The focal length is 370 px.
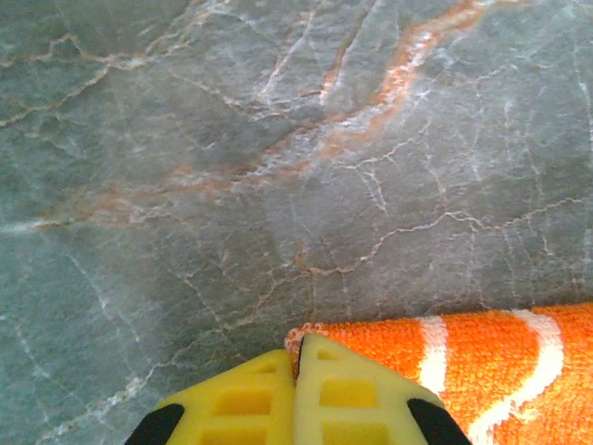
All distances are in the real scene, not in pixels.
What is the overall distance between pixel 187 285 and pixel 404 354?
0.056 m

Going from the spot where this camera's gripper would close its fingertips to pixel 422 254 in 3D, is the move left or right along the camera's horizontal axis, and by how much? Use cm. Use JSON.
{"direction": "right", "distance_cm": 3.2}

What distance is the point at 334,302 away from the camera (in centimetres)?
9.4

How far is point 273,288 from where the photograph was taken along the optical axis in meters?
0.092

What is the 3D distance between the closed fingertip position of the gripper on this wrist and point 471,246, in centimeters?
5.4

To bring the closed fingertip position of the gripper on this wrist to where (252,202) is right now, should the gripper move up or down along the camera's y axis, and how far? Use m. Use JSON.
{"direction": "up", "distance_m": 0.040}

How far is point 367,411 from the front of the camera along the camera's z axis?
60mm

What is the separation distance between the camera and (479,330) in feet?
0.303

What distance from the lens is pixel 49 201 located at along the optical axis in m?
0.083

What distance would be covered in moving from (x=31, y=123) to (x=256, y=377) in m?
0.073

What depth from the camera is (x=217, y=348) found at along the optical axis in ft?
0.307

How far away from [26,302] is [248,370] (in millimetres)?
57

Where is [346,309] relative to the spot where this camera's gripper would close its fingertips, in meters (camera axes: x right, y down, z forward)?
(0.013, -0.012, 0.001)

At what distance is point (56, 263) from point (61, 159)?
0.081ft

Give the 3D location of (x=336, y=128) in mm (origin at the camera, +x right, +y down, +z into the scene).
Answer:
(10, -22, 85)

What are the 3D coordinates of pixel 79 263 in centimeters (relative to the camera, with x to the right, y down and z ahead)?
(-5.1, 1.0, 8.6)

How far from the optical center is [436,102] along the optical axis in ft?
0.283

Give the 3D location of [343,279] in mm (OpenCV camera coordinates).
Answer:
(13, 14, 93)

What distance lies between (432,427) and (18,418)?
10.0 centimetres

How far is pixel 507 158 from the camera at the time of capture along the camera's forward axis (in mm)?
91

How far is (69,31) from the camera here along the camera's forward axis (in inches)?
3.01

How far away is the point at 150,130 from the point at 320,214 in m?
0.044
